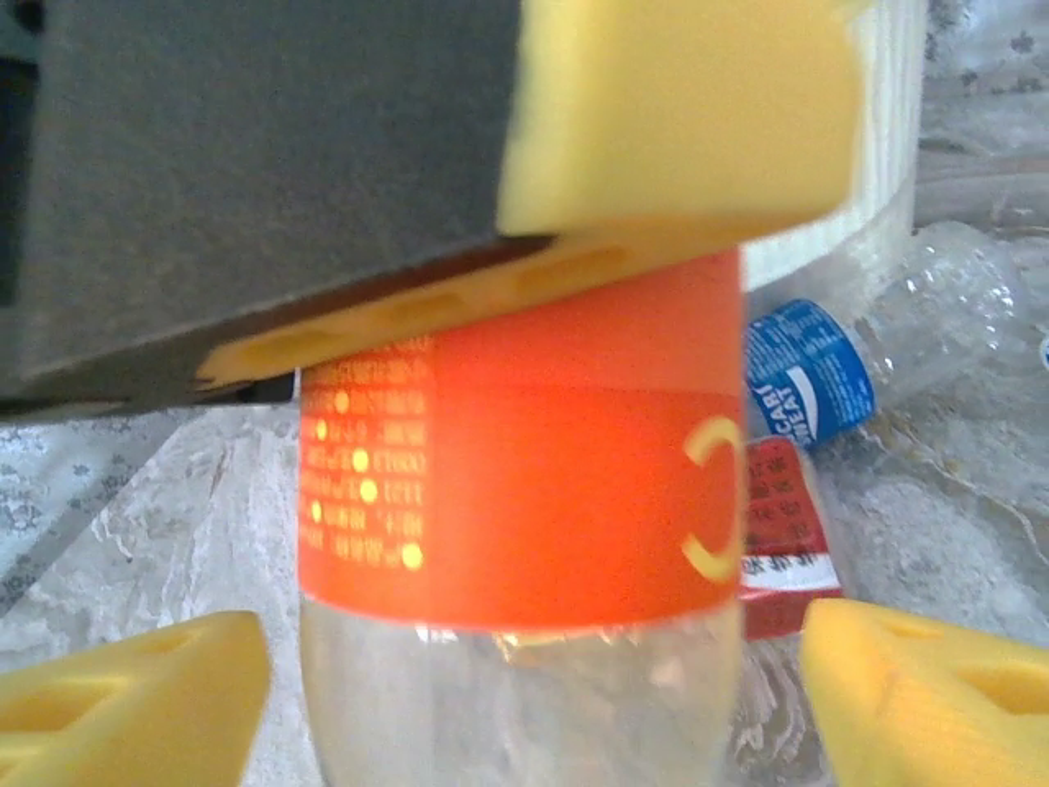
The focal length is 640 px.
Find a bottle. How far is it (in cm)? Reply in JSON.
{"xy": [522, 484], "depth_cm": 6.5}
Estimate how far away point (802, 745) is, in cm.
23.5
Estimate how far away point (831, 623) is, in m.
0.085
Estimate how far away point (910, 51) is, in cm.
26.0
